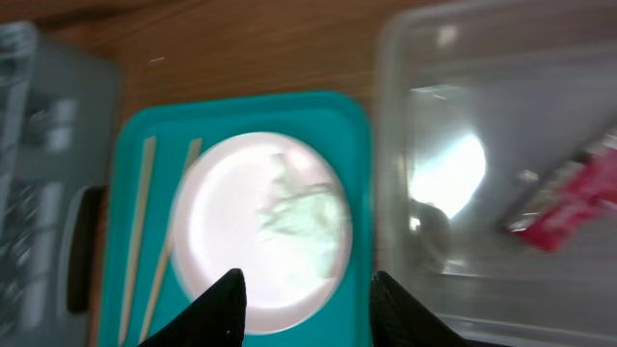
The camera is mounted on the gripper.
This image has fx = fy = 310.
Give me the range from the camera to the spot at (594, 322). 0.215 m
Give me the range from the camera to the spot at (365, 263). 0.266 m
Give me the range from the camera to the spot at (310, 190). 0.293 m
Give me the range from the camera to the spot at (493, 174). 0.245 m
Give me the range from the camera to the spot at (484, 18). 0.196 m
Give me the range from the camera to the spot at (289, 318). 0.278 m
